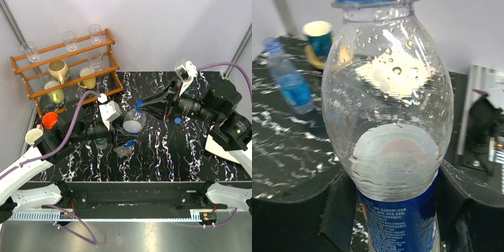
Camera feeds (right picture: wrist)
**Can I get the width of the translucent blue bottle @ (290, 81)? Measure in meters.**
I'd estimate 0.057 m.

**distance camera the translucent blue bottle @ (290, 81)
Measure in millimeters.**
Around 504 mm.

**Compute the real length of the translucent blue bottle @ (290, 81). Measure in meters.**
It measures roughly 0.213 m.

